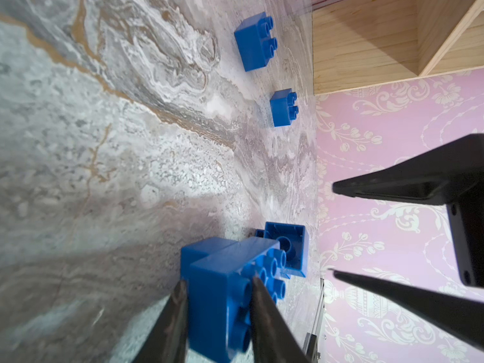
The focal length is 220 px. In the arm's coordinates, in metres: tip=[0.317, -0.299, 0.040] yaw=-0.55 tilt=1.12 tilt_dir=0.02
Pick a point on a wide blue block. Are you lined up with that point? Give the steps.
Wide blue block: at (285, 110)
Where the gripper would land if lowered straight down: (171, 274)
Gap right in the image ≈ 0.166 m
Gap up in the image ≈ 0.115 m
Image right, in the arm's axes = (cos(yaw), sin(yaw)) = (cos(-0.55), sin(-0.55)) = (0.853, -0.523)
Image up, in the arm's axes = (-sin(yaw), cos(yaw)) = (0.523, 0.853)
Move = gap right · image right + gap up · image up = 0.166 · (0.853, -0.523) + 0.115 · (0.523, 0.853) = (0.202, 0.011) m
New position = tip + move = (0.317, -0.299) + (0.202, 0.011) = (0.519, -0.288) m
Length of the move = √(0.202² + 0.011²) = 0.202 m
Lined up (within 0.02 m)? 0.202 ≥ 0.02, so no
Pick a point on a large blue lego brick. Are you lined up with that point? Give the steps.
Large blue lego brick: at (257, 45)
Where the gripper would land if lowered straight down: (171, 274)
Gap right in the image ≈ 0.080 m
Gap up in the image ≈ 0.144 m
Image right, in the arm's axes = (cos(yaw), sin(yaw)) = (cos(-0.55), sin(-0.55)) = (0.853, -0.523)
Image up, in the arm's axes = (-sin(yaw), cos(yaw)) = (0.523, 0.853)
Move = gap right · image right + gap up · image up = 0.080 · (0.853, -0.523) + 0.144 · (0.523, 0.853) = (0.144, 0.081) m
New position = tip + move = (0.317, -0.299) + (0.144, 0.081) = (0.461, -0.218) m
Length of the move = √(0.144² + 0.081²) = 0.165 m
Lined up (within 0.02 m)? 0.165 ≥ 0.02, so no
